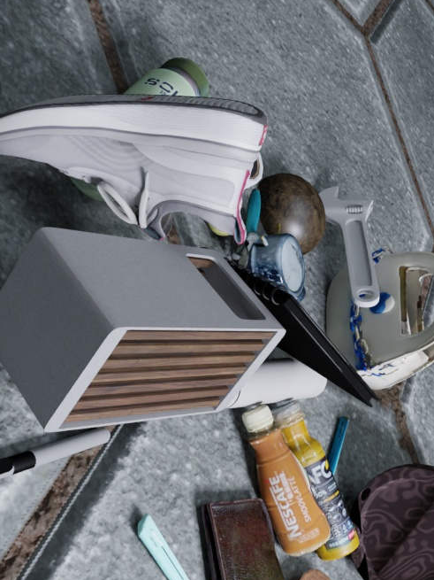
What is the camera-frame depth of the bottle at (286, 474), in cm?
91.0
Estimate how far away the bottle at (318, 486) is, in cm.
96.2
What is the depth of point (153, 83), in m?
0.85
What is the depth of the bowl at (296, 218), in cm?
112.7
